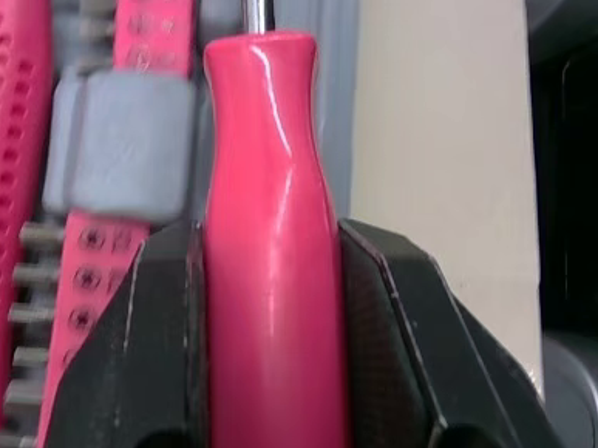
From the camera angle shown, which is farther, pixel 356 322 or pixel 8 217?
pixel 8 217

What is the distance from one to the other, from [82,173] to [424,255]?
0.216ft

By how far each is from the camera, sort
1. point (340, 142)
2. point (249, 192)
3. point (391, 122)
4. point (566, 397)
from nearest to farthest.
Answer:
point (249, 192), point (340, 142), point (391, 122), point (566, 397)

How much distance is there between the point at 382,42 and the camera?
0.148 meters

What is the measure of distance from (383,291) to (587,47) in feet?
0.954

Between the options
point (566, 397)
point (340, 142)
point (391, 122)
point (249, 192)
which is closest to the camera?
point (249, 192)

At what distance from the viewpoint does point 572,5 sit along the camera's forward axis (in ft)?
0.991

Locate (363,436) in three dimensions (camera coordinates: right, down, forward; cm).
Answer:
(0.8, 2.7, 7.5)

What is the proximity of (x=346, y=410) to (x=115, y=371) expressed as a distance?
3.3cm

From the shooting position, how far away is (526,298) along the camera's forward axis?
0.445 ft

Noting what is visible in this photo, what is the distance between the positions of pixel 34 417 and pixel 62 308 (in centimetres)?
2.1

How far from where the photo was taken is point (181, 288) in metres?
0.072

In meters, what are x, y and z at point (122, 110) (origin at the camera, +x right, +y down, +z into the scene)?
(-0.034, -0.022, 0.114)

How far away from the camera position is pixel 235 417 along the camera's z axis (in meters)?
0.078

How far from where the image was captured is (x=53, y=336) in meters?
0.099

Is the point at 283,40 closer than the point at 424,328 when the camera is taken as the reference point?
No

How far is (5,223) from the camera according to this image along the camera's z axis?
109mm

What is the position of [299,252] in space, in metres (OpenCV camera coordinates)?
(0.000, 0.004, 0.086)

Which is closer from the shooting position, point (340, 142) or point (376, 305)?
point (376, 305)

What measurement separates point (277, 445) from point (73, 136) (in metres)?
0.072

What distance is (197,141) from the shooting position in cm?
11.9

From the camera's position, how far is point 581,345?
28.3 centimetres
